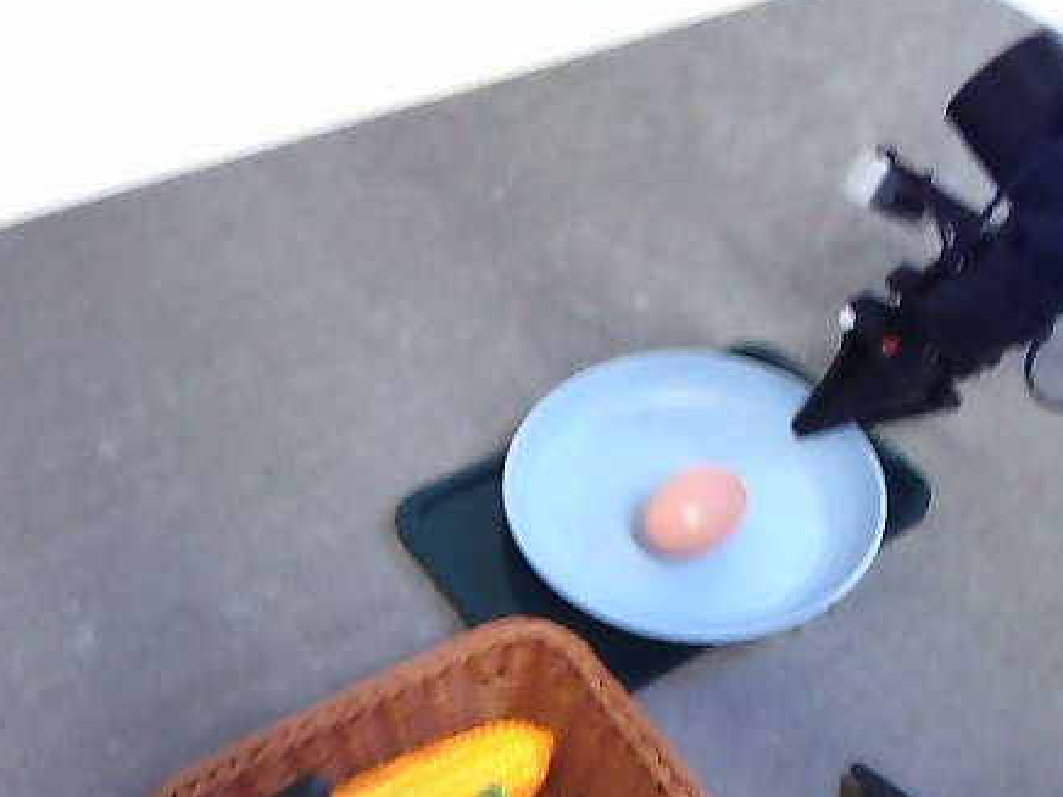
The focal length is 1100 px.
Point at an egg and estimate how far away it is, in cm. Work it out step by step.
Position in the image: (693, 510)
Endpoints: (652, 552), (732, 473)
Apparent span = √((732 − 652)² + (552 − 473)²) = 112 px
Real span ≈ 6.4 cm
Depth = focal length × real span / apparent span = 1100 × 6.4 / 112 = 62.9 cm
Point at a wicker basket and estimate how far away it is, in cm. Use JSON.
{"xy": [596, 683], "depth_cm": 47.4}
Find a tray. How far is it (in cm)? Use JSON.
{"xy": [449, 537], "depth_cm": 60.0}
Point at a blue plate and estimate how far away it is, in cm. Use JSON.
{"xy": [596, 449], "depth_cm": 65.1}
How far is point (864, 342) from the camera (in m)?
0.63
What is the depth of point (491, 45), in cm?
89.5
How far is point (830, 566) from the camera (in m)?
0.60
